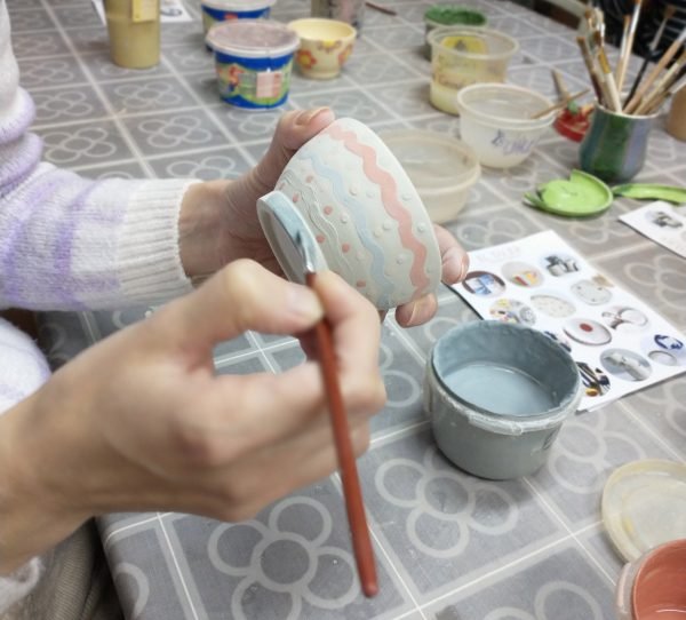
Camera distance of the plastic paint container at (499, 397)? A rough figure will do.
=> 66 cm.
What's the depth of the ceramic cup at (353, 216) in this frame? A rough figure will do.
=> 56 cm.
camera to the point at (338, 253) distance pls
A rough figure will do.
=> 56 cm.
